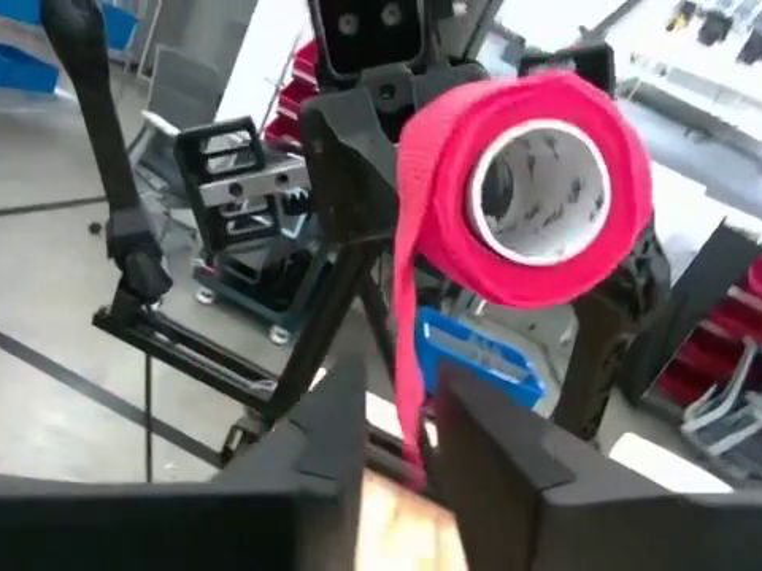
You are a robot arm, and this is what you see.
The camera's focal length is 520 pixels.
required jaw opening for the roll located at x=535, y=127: 5.3 cm
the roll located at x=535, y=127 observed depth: 10.0 cm
